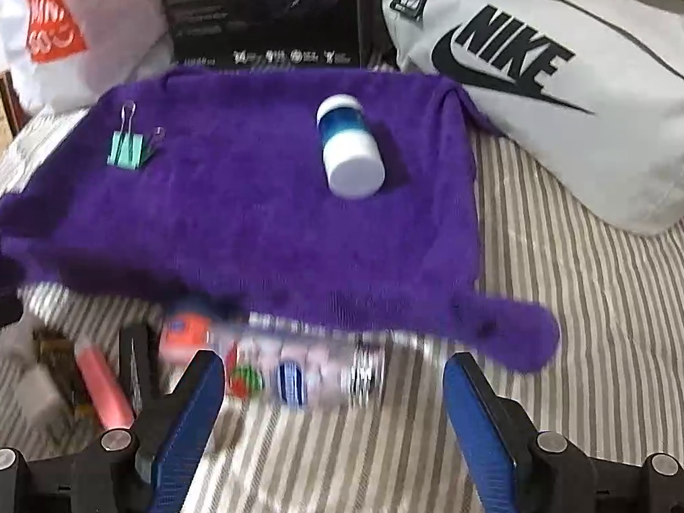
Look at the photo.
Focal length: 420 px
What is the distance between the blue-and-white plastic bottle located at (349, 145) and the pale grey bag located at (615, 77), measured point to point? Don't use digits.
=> Seventeen centimetres
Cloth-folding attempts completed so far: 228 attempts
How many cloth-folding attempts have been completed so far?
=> So far, 228 attempts have been completed.
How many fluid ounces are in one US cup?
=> 8 fluid ounces
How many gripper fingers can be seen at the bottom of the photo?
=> There are two gripper fingers in view.
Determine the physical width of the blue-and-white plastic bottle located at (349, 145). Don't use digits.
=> Three centimetres
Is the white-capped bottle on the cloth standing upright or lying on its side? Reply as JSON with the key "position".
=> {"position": "lying on its side"}
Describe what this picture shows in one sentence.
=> A gripper reaches over a striped fabric surface with a purple cloth on it, a small bottle and a green binder clip on the cloth, and a clear container, a Nike item and other things around it.
